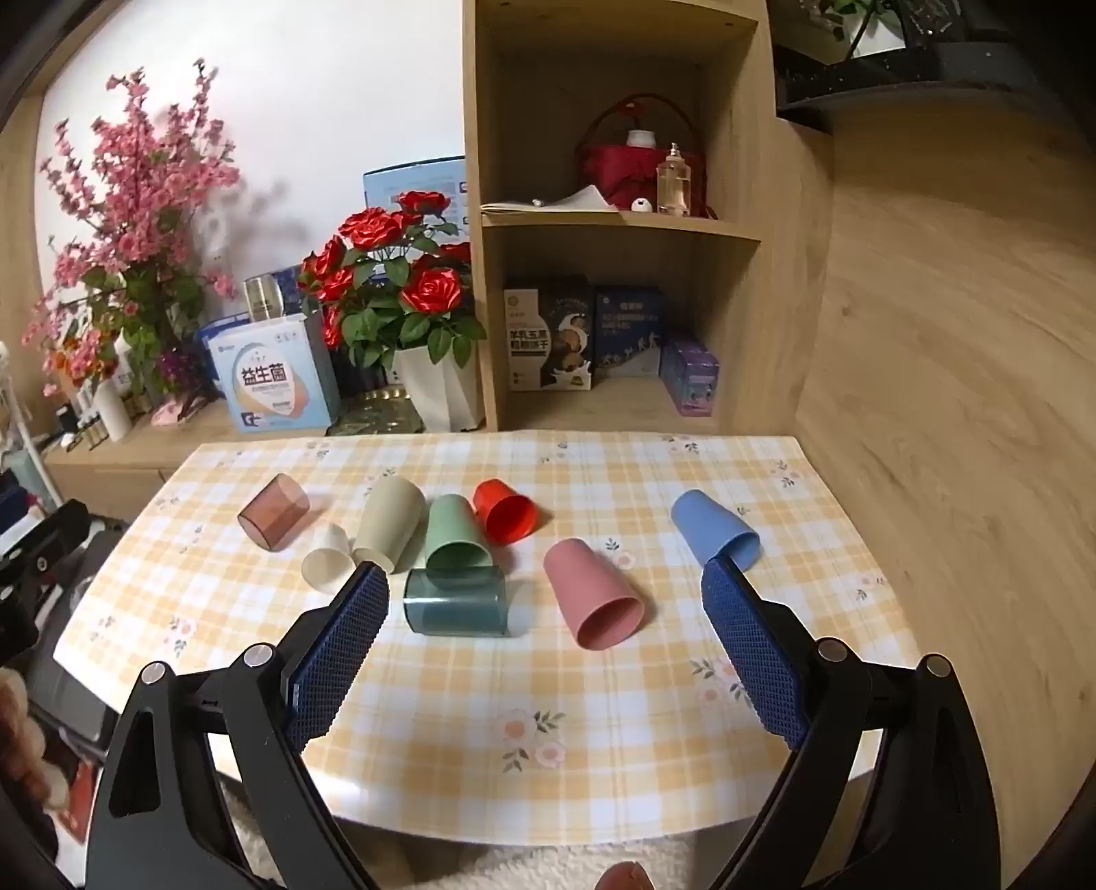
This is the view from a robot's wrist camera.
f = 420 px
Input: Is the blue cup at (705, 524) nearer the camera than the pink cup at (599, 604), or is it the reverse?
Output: The pink cup
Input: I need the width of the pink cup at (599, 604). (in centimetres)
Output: 6.6cm
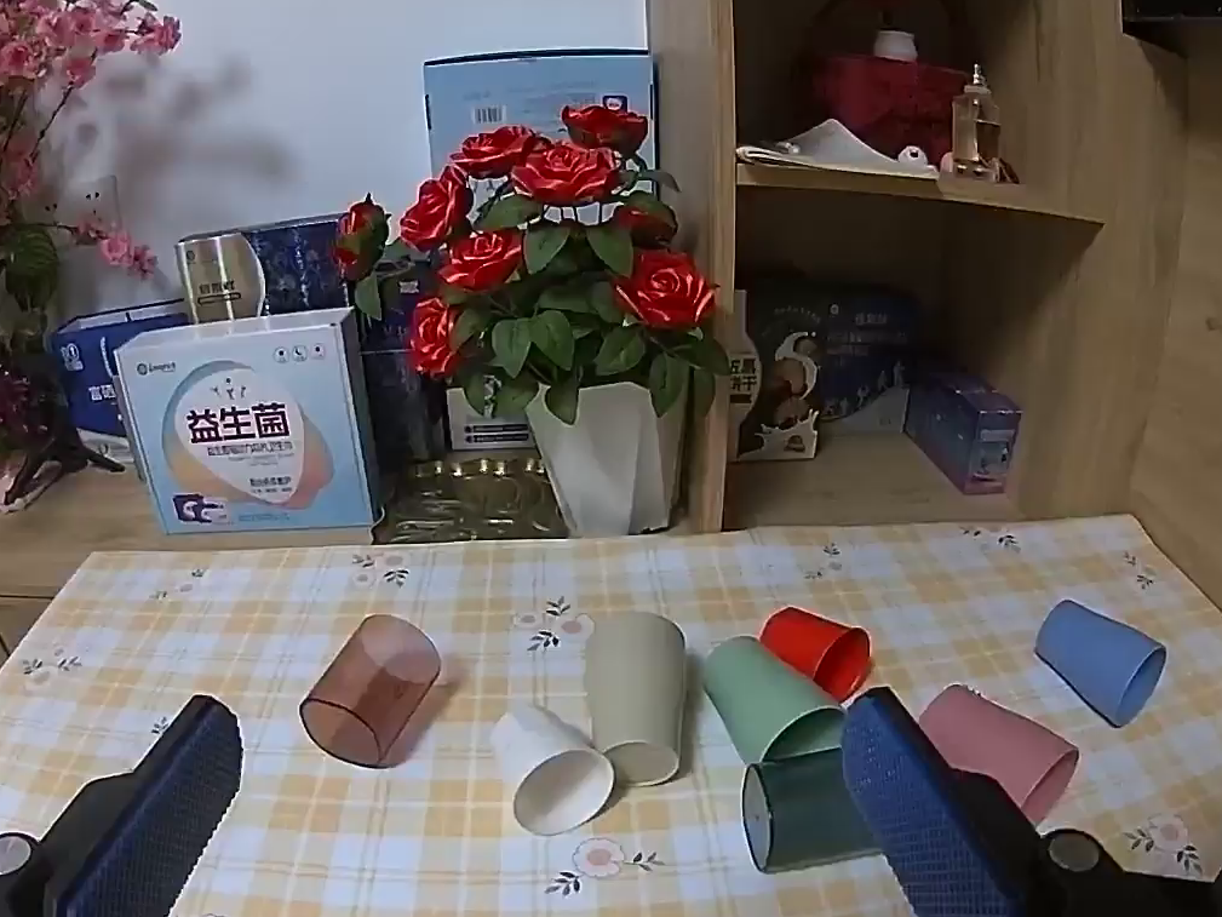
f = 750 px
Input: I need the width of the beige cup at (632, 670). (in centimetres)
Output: 6.5cm
